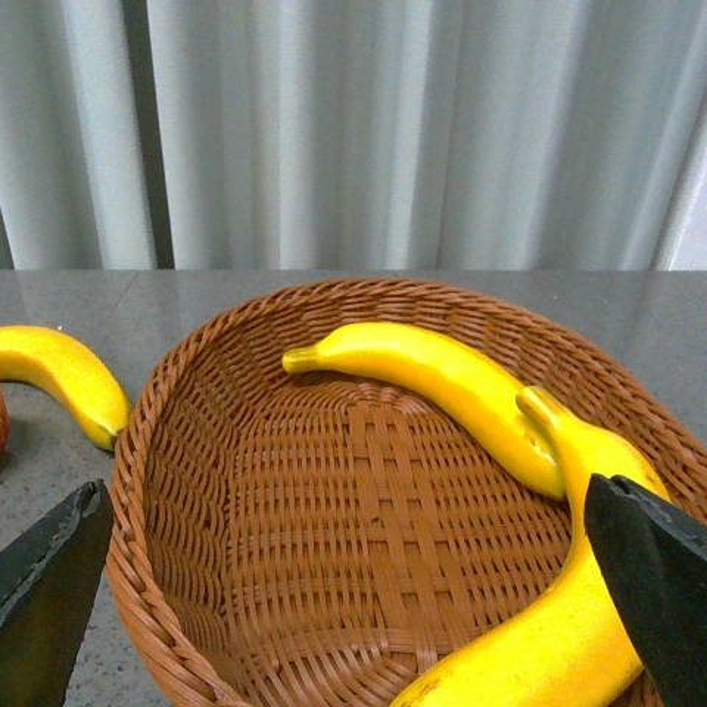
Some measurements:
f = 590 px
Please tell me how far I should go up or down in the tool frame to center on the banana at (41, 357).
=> 126 millimeters down
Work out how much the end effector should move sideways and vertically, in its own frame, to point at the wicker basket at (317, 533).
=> 8 millimeters right, 145 millimeters down
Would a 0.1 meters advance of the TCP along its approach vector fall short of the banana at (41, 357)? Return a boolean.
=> true
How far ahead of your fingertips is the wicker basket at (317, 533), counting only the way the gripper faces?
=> 128 millimeters
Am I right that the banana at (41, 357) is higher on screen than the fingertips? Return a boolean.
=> true
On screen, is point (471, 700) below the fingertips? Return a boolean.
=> true
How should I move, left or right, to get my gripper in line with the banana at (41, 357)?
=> left
